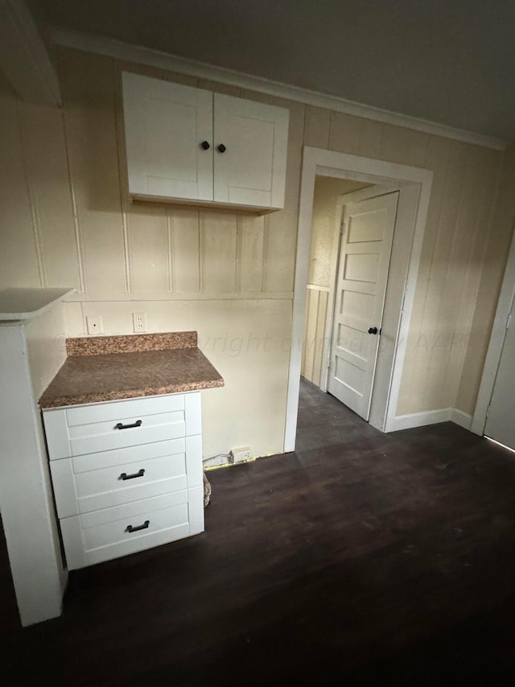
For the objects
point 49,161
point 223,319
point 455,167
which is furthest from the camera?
point 455,167

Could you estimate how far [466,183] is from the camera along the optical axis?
2541 mm

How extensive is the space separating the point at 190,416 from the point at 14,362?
0.73 metres

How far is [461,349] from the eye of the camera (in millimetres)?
2973

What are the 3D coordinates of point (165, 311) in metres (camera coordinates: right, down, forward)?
(-0.56, -0.19, 1.92)

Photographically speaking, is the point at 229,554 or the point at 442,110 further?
the point at 442,110

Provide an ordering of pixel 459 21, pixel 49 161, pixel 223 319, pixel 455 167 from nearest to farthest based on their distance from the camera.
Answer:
pixel 459 21 → pixel 49 161 → pixel 223 319 → pixel 455 167

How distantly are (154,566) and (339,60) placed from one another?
2661mm

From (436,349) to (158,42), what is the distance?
2900 millimetres

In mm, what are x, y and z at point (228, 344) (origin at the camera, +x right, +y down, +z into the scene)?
(-190, 5, 2119)

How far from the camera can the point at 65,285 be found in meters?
1.70

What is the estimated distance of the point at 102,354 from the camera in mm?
1805

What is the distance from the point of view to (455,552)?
1.70 meters

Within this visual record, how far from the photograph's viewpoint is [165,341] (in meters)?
1.94

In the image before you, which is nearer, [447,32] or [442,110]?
[447,32]

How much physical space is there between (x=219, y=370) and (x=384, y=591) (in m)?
1.45

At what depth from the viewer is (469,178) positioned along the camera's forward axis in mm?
2541

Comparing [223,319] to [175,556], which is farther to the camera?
[223,319]

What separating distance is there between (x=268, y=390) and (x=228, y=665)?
4.72 feet

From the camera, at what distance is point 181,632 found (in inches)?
50.8

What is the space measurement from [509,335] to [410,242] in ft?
3.74

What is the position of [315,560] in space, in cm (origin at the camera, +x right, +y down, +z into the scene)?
(29, 111, 162)

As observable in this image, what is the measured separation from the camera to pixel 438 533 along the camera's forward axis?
1818 mm
